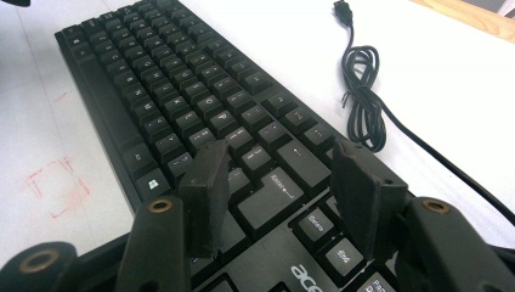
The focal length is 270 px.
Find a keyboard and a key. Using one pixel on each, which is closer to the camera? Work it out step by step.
Keyboard: at (177, 94), depth ≈ 19.3 cm
Key: at (295, 157), depth ≈ 15.5 cm
Comparison: 15.5 < 19.3
Answer: key
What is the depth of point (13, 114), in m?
0.215
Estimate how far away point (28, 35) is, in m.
0.285
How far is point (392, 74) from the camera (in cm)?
23.6
